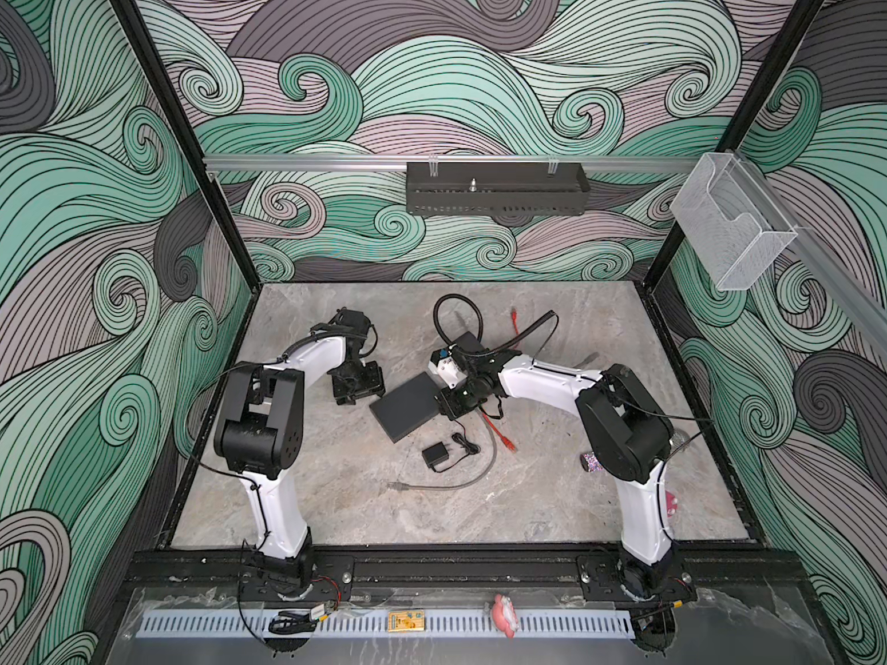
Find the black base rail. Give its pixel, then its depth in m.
(339, 574), 0.747 m
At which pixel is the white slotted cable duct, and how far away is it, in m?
(153, 623), 0.708 m
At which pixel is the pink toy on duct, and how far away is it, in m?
(505, 615), 0.669 m
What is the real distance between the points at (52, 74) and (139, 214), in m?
0.245
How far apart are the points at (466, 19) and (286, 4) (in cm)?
33.4
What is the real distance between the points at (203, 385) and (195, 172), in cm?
50.9
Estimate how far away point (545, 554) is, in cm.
78.7
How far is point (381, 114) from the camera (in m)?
0.917
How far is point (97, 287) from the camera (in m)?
0.703
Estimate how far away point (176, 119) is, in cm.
88.7
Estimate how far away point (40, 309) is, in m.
0.596
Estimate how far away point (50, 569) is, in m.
0.608
